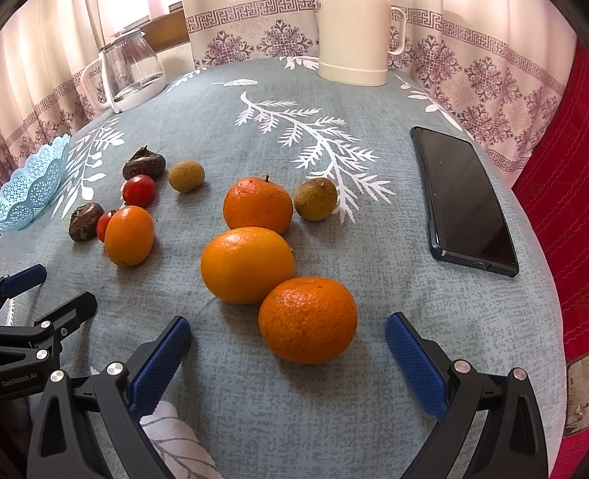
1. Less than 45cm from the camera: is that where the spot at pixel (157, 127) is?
Yes.
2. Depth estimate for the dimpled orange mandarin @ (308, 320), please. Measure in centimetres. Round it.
Around 8cm.
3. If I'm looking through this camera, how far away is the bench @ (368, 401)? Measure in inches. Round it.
Around 3in.
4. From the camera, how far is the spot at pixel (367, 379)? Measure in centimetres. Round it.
Around 9cm.
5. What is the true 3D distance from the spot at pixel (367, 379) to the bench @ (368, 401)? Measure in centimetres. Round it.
Around 1cm.
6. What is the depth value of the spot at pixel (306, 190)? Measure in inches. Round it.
Around 5in.
